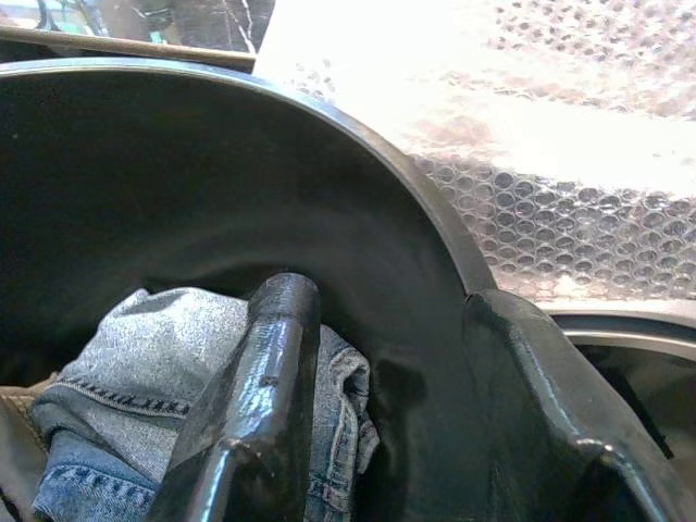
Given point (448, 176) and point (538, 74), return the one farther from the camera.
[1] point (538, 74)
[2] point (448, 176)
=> [2]
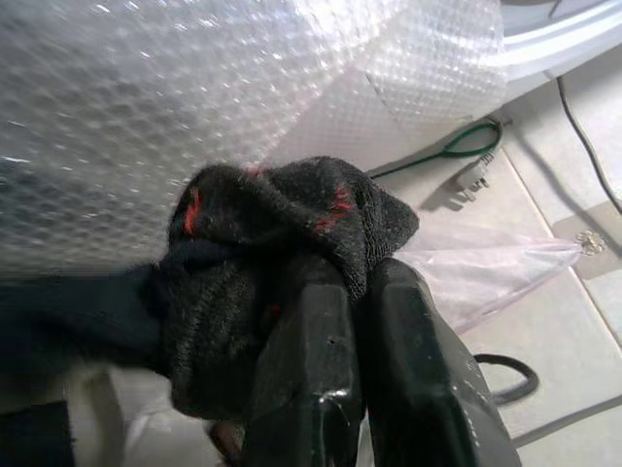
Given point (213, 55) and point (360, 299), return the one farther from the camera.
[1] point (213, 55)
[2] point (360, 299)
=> [1]
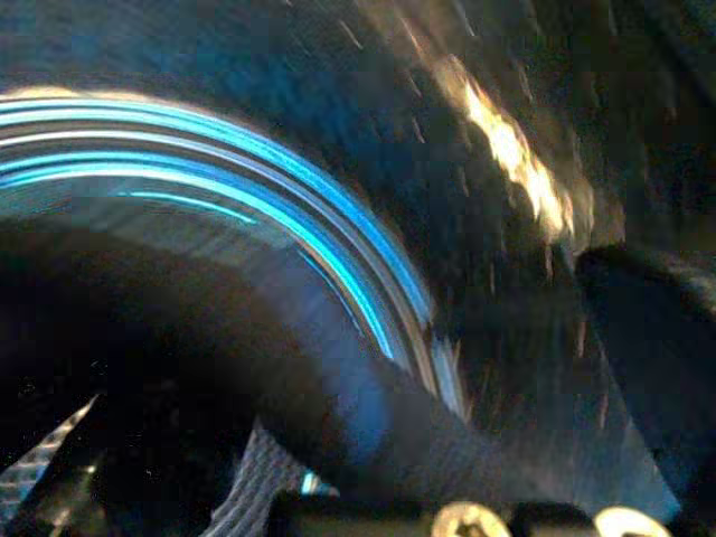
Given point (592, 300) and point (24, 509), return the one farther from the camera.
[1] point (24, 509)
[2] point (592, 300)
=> [2]
